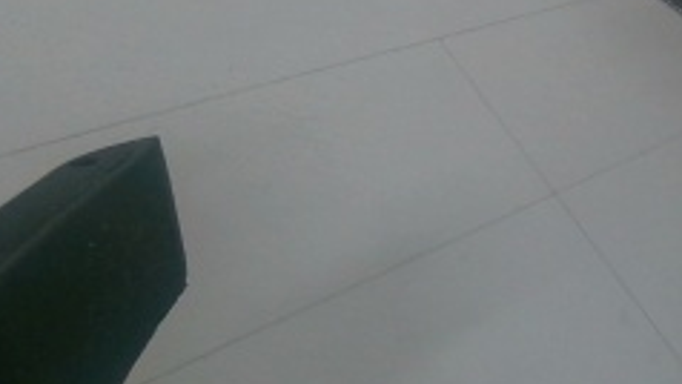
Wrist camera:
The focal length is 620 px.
> How far off is the point at (543, 138) from whoever took this picture, in meters? Tell me briefly.
It's 0.262 metres away.
> Give me the range from the camera to the point at (557, 44). (Unit: meters) Tell me briefly.
It's about 0.297 metres away.
> Do you think the point at (382, 104) or the point at (626, 21) is closer to the camera? Tell me briefly.
The point at (382, 104).
